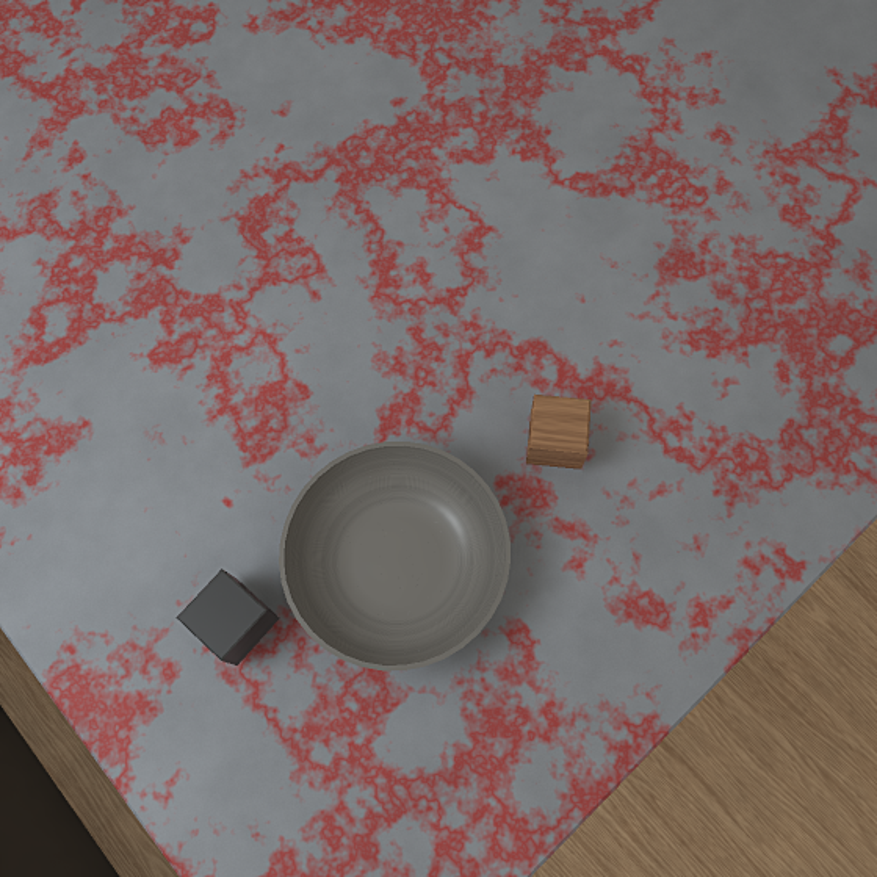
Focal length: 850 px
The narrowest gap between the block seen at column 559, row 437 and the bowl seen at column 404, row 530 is 3.4 cm.
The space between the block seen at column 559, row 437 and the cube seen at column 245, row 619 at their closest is 18.3 cm.
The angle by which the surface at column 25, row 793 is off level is 90°.
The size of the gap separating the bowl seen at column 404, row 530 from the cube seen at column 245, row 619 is 1.2 cm.
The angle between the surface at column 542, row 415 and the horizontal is 2°.
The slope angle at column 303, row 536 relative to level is 51°.
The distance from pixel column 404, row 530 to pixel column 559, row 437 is 11.3 cm.
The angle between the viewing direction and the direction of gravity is 19°.
